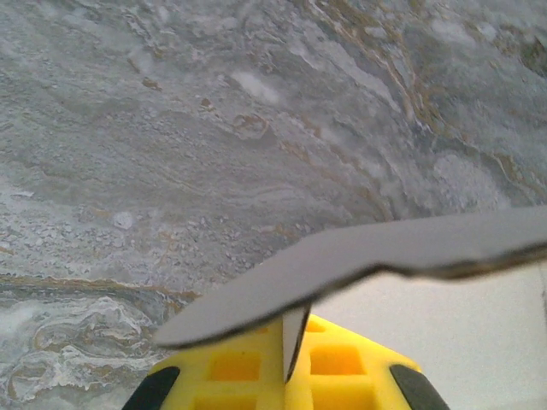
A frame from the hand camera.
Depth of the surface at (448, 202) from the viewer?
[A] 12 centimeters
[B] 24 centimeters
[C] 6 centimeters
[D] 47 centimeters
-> B
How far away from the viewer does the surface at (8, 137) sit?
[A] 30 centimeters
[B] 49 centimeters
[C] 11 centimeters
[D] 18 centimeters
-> D
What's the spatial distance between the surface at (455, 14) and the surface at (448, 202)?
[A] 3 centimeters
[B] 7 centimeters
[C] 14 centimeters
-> C
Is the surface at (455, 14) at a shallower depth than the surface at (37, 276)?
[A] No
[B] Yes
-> A
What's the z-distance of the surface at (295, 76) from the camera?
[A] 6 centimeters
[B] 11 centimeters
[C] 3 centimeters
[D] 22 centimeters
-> D
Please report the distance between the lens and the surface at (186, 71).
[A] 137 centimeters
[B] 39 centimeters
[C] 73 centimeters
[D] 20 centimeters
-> D
